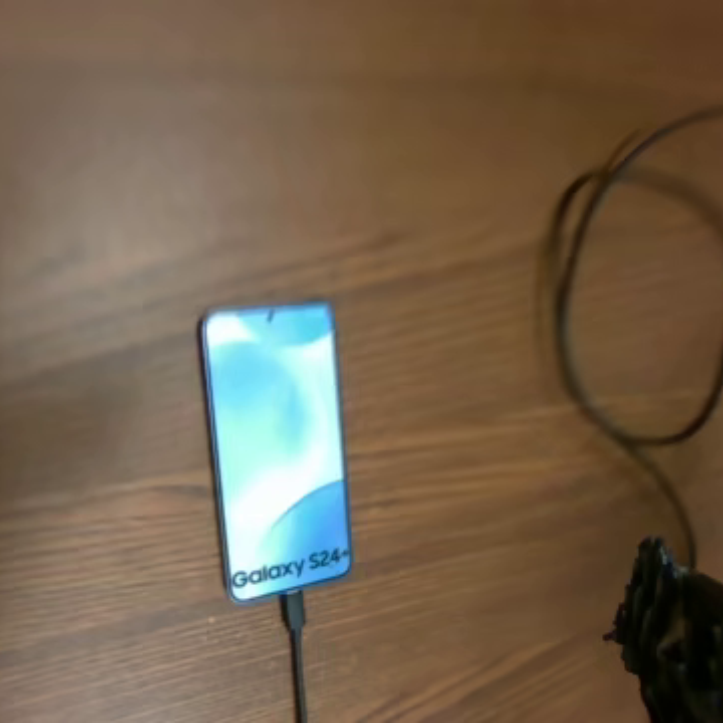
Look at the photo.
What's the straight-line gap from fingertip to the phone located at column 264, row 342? roughly 25.8 centimetres
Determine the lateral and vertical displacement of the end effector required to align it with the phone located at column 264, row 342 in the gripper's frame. left by 0.5 centimetres, down by 7.2 centimetres
